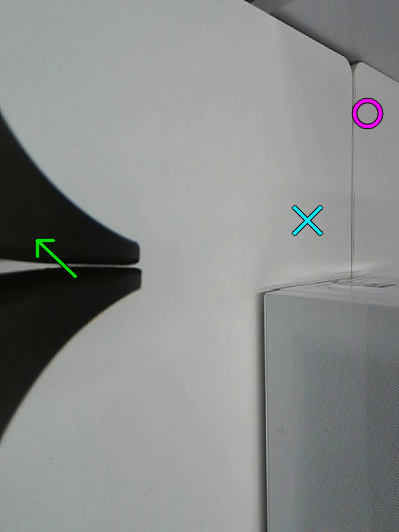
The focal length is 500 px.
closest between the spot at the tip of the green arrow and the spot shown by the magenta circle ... spot at the tip of the green arrow
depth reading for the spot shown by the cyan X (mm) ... 547
